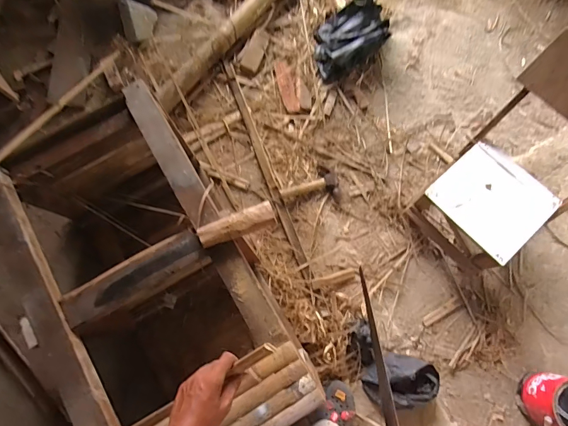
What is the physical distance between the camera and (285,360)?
26.74 inches

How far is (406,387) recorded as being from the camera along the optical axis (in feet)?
3.451

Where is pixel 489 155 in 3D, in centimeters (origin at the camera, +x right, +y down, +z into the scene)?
(62.0, -17.2, 112.2)

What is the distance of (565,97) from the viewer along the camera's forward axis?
3.079ft

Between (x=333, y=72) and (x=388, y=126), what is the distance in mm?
281

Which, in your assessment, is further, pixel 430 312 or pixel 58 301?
pixel 430 312

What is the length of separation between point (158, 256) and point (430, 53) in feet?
4.251

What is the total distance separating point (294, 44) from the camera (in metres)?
1.400

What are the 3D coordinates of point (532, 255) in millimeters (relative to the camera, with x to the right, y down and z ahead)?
(828, 142, 1240)

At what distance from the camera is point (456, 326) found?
3.889 ft

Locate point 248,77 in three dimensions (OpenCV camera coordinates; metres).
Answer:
(-0.129, -0.489, 1.338)

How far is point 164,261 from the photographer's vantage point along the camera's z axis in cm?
73.5

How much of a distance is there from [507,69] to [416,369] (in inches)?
45.60

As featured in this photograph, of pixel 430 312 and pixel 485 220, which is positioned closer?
pixel 485 220

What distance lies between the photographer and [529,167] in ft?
4.346

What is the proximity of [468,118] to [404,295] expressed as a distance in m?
0.710

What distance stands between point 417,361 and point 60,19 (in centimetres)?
166.0

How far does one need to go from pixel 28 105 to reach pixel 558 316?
1.928 meters

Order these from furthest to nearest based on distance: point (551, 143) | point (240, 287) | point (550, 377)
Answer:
point (551, 143) → point (550, 377) → point (240, 287)

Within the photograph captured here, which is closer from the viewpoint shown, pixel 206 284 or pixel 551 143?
pixel 206 284

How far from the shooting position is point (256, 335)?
0.701 m

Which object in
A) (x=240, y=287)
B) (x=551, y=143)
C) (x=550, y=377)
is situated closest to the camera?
(x=240, y=287)

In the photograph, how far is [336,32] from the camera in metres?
1.379
